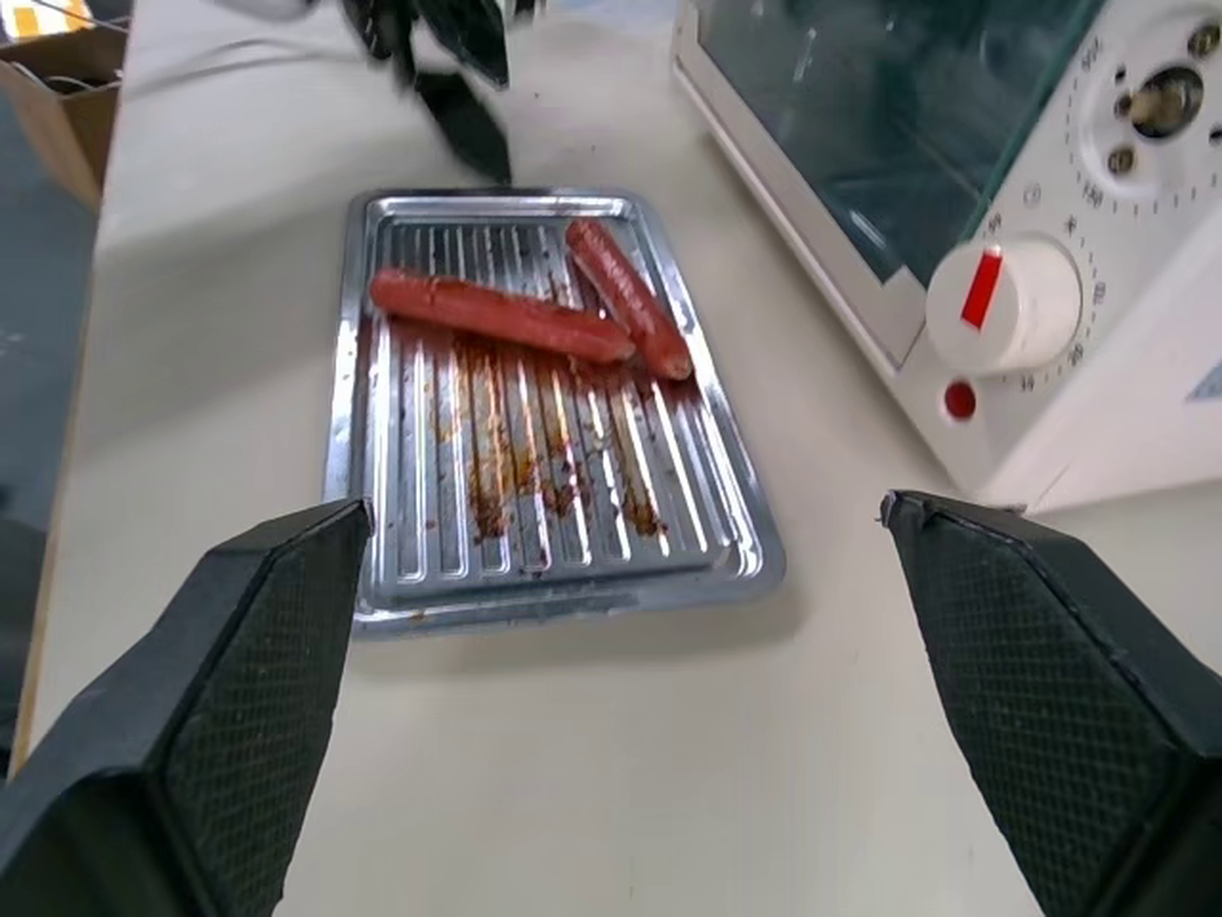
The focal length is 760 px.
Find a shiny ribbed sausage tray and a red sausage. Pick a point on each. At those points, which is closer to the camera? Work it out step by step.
Shiny ribbed sausage tray: at (541, 488), depth ≈ 24.9 cm
Red sausage: at (600, 258), depth ≈ 31.9 cm
Comparison: 24.9 < 31.9
Answer: shiny ribbed sausage tray
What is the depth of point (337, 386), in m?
0.267
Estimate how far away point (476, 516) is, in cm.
23.8
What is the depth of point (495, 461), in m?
0.255
